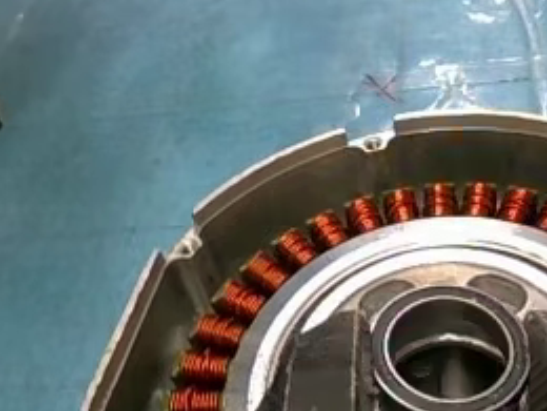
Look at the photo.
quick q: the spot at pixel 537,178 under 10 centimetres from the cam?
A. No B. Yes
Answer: A
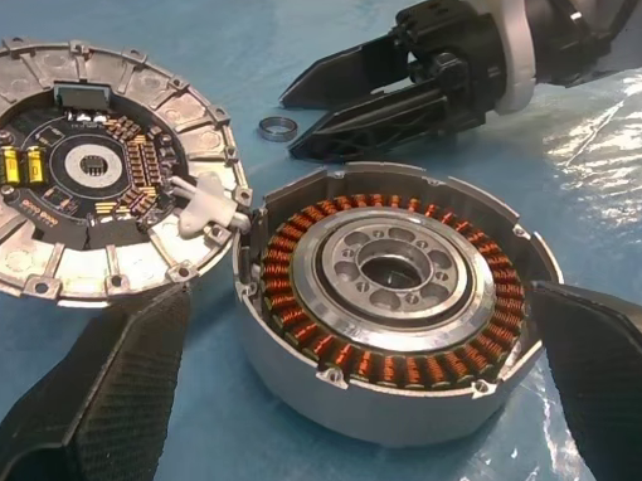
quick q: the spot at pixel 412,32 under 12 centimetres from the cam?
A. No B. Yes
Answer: A
